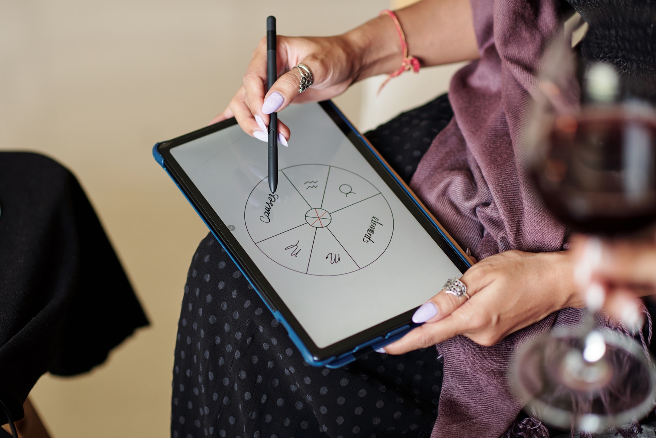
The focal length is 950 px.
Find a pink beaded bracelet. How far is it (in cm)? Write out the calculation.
Location: (405, 58)
Edges: (395, 14), (403, 71)
Apparent span = √((403 - 395)² + (71 - 14)²) = 58 px
Actual span ≈ 5.5 cm
Distance = focal length × actual span / apparent span = 950 × 5.5 / 58 = 90.1 cm
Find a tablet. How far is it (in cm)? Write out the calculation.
Location: (316, 229)
Edges: (194, 131), (416, 308)
Apparent span = √((416 - 194)² + (308 - 131)²) = 284 px
Actual span ≈ 21.7 cm
Distance = focal length × actual span / apparent span = 950 × 21.7 / 284 = 72.6 cm
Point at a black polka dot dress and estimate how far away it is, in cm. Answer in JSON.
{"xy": [273, 377], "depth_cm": 74.2}
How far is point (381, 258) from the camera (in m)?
0.711
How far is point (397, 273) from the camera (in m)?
0.705
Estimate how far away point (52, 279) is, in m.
0.766
